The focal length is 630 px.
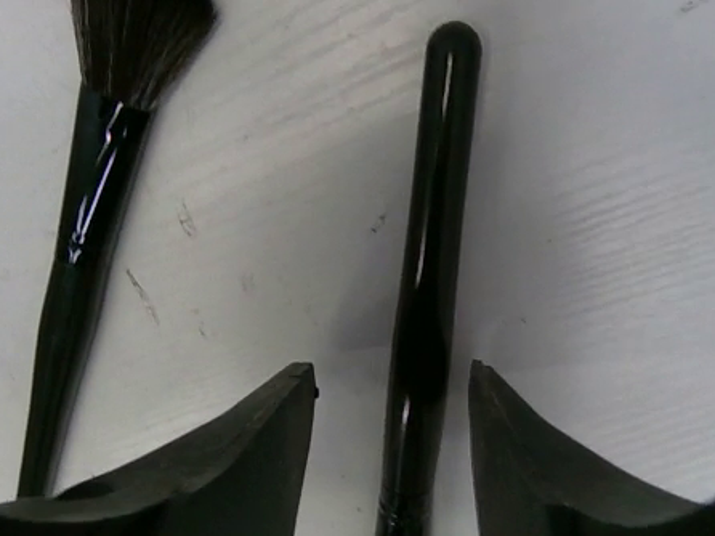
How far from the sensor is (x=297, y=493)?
13.3cm

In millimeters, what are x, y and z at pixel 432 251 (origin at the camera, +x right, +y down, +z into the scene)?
(16, -4, 135)

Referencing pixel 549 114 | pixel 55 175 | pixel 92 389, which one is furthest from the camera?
pixel 92 389

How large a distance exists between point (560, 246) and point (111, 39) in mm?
101

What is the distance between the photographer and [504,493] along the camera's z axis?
0.323ft

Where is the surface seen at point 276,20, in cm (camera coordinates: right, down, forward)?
(-1.6, -5.0, 13.3)

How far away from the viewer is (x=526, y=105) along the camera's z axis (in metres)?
0.129

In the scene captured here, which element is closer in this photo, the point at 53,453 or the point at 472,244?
the point at 472,244

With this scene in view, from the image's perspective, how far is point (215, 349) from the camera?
0.537ft

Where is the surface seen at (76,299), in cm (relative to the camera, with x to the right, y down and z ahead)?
(-6.8, 0.8, 15.8)

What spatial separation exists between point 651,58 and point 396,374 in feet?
0.283

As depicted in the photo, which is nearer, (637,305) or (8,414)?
(637,305)

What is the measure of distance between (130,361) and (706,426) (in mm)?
149

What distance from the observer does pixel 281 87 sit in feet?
0.450

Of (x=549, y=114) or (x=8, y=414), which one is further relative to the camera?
(x=8, y=414)

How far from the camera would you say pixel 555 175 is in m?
0.133

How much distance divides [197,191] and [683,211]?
0.108m

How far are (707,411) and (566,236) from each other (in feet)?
0.192

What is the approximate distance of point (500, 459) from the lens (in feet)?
0.330

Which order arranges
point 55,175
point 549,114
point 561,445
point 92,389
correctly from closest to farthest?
point 561,445, point 549,114, point 55,175, point 92,389

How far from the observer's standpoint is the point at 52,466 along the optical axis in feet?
0.608

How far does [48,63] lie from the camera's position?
0.145 m
